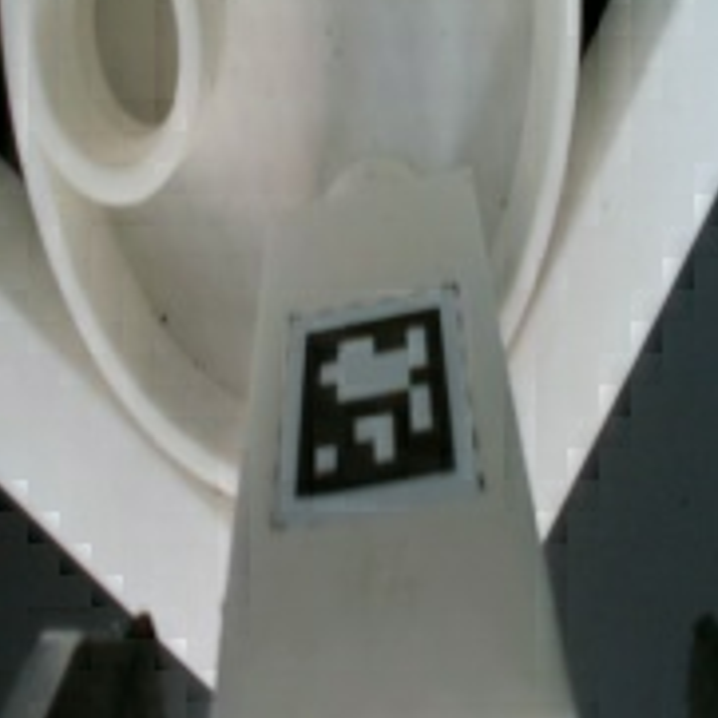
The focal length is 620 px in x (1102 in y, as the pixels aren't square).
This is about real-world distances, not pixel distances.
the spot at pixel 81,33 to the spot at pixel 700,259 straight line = 14 cm
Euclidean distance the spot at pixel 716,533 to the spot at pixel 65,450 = 16 cm
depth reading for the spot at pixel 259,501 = 8 cm
